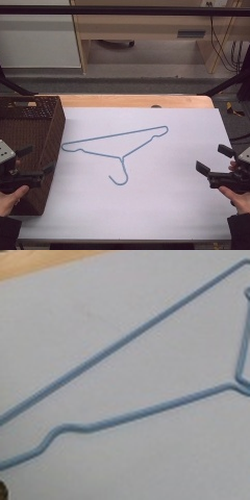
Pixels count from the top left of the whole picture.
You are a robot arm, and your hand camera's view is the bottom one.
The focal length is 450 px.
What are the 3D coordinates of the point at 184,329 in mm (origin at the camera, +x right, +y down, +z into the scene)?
(56, -43, 422)

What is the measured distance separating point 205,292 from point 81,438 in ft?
0.763

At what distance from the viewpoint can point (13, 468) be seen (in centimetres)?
29.8

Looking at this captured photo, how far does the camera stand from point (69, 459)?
1.005 ft

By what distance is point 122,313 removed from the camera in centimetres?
43.4

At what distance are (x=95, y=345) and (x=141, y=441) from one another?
0.109 metres

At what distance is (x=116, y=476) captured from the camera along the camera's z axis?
29.9cm

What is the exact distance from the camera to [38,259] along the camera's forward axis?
0.529 meters

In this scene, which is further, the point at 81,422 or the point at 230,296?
the point at 230,296

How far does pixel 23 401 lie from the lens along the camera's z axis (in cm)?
34.1

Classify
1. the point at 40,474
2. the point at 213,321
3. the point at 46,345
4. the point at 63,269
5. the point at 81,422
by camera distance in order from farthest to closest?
the point at 63,269
the point at 213,321
the point at 46,345
the point at 81,422
the point at 40,474

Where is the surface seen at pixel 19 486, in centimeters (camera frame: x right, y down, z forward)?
(-6.7, 7.0, 28.9)

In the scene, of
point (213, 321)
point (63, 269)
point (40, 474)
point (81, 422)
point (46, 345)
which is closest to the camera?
point (40, 474)

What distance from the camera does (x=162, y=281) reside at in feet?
1.580

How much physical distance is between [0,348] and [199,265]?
254mm

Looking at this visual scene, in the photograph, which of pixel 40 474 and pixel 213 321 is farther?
pixel 213 321

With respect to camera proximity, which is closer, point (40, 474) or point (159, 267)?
point (40, 474)

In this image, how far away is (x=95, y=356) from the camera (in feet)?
1.264

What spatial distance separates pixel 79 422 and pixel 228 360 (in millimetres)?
146

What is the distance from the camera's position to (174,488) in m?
0.296

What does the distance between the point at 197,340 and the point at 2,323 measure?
17.9cm

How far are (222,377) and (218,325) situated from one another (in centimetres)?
7.3

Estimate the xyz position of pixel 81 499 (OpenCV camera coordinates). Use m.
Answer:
(-0.027, 0.077, 0.286)
